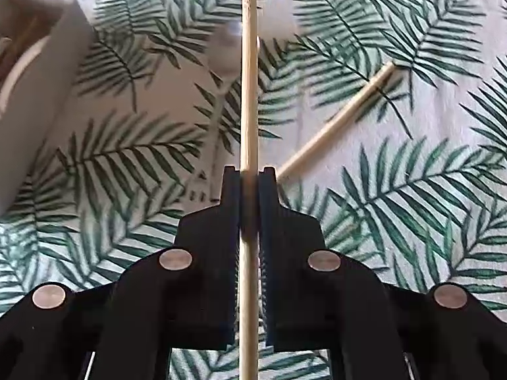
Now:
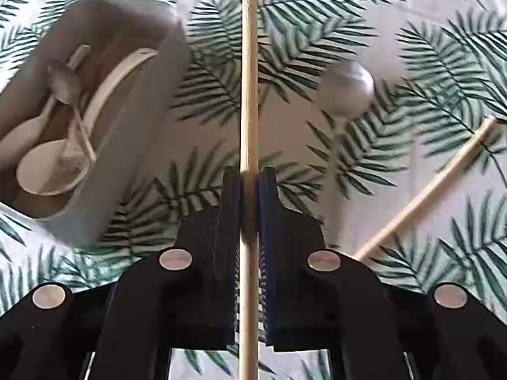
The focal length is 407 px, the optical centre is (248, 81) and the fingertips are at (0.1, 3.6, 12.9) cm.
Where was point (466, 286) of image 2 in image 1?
[364, 240]
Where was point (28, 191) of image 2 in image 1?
out of view
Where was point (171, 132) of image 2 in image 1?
[73, 106]
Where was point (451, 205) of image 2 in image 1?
[342, 153]
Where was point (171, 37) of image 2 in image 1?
[71, 20]
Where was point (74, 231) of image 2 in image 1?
out of view
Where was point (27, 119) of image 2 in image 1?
out of view
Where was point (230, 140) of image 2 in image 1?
[123, 108]
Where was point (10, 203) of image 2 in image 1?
out of view
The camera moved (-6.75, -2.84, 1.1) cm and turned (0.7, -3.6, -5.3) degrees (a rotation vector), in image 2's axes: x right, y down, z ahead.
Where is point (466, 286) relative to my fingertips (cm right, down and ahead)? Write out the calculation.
Match in image 1: (364, 240)
Lens distortion: too large to triangulate
Depth: about 21.1 cm
Right of the camera: about 14.1 cm
Down from the camera: about 13.3 cm
From the fingertips = (right, down, depth) - fingertips = (14.1, 13.3, 21.1) - (0.1, 3.6, 12.9) = (14.0, 9.7, 8.2) cm
Would closing now pinch that exact spot? no
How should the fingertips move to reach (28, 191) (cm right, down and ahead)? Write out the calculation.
Match in image 1: out of view, so can't triangulate
Depth: about 25.4 cm
Right of the camera: about -15.8 cm
Down from the camera: about 8.0 cm
From the fingertips = (right, down, depth) - fingertips = (-15.8, 8.0, 25.4) - (0.1, 3.6, 12.9) = (-15.9, 4.4, 12.5) cm
Would closing now pinch that exact spot? no
